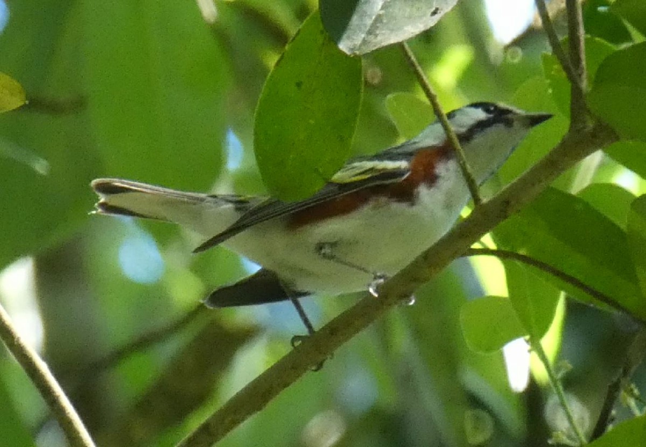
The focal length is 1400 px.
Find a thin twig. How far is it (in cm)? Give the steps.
Location: (549, 271)
Endpoints: (469, 248), (630, 311)
Apparent span = sqrt((630 - 469)^2 + (311 - 248)^2) = 173 px
Physical span: about 3.8 cm
Distance from the camera = focal length * physical span / apparent span = 1400 * 3.8 / 173 = 30.8 cm
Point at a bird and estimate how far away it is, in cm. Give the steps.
Location: (339, 212)
Endpoints: (94, 212), (549, 115)
Apparent span = sqrt((549 - 94)^2 + (212 - 115)^2) = 465 px
Physical span: about 13.7 cm
Distance from the camera = focal length * physical span / apparent span = 1400 * 13.7 / 465 = 41.2 cm
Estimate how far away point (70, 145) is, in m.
0.41
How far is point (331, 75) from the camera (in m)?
0.28
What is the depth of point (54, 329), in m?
0.52
